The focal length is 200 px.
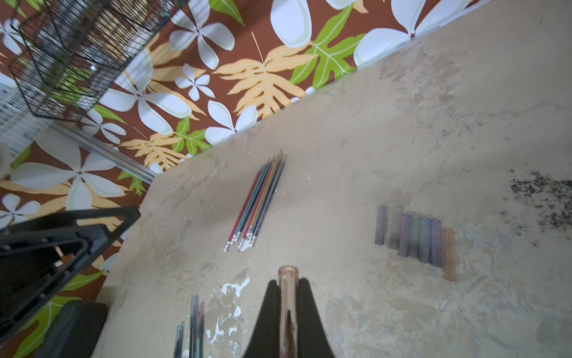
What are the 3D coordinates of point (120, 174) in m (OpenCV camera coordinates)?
(-0.636, -0.014, 0.776)

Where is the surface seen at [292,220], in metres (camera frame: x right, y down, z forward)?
(0.013, 0.067, 0.339)

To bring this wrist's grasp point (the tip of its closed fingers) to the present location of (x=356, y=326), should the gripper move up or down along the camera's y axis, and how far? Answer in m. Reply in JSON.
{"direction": "down", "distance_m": 0.104}

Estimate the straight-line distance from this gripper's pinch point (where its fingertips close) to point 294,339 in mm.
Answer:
23

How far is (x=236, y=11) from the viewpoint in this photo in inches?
15.84

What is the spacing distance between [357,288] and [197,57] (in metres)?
0.545

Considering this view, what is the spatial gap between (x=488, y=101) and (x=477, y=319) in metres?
0.245

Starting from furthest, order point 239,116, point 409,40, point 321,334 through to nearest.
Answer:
point 239,116
point 409,40
point 321,334

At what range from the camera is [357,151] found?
33.7 cm

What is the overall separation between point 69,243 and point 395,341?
29.7cm

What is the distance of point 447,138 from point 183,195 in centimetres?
62.3

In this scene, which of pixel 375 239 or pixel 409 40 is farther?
pixel 409 40

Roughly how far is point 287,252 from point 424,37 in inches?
17.69

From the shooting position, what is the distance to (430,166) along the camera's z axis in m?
0.262

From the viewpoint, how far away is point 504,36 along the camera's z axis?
294 mm

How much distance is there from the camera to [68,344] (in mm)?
441

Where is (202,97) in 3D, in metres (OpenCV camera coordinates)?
(-0.230, -0.212, 0.561)

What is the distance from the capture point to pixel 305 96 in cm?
53.9

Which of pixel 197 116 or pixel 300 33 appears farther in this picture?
pixel 197 116

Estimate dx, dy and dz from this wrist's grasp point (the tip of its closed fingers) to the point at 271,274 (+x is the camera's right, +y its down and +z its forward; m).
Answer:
(-0.021, 0.089, 0.217)

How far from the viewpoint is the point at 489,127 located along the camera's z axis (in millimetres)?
247

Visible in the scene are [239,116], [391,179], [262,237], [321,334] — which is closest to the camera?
[321,334]

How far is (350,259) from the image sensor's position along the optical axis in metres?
0.261

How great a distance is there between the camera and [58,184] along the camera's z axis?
24.62 inches

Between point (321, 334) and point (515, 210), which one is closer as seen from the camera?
point (321, 334)

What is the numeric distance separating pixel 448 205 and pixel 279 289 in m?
0.240

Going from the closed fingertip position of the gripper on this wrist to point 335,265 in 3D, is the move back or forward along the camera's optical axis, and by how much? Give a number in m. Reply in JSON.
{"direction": "forward", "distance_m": 0.172}
